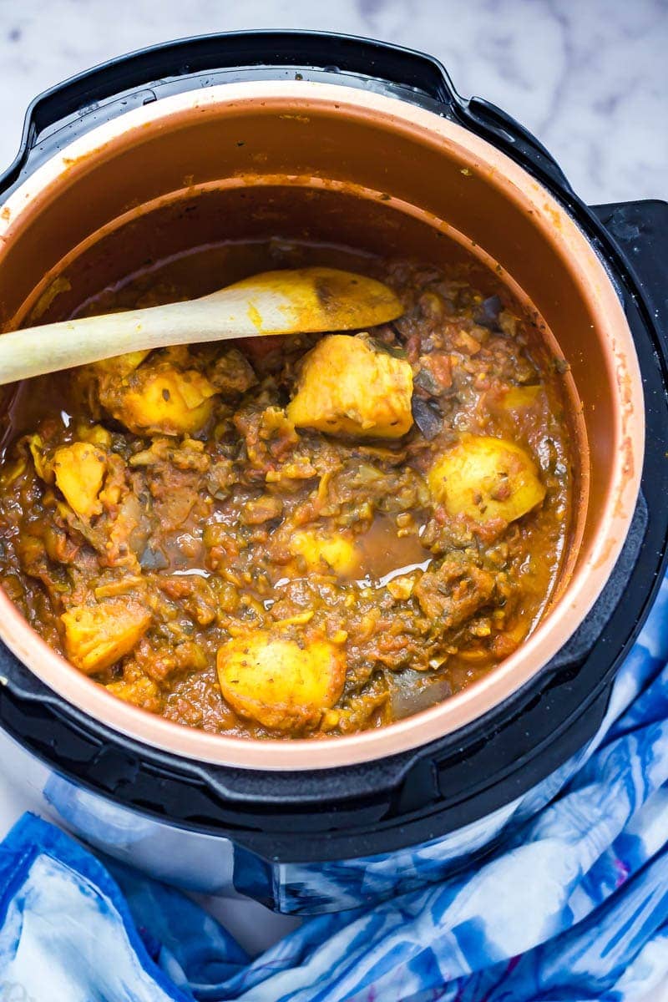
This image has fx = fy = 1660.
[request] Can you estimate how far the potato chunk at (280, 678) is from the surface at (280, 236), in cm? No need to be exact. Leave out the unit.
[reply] 18
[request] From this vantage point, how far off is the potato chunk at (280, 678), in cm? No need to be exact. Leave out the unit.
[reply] 58
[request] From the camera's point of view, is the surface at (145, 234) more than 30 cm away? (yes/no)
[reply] Yes
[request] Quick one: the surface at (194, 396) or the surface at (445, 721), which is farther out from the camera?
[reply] surface at (194, 396)
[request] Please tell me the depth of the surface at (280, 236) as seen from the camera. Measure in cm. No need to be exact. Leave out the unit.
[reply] 66
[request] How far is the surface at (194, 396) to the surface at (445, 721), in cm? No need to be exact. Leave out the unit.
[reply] 17
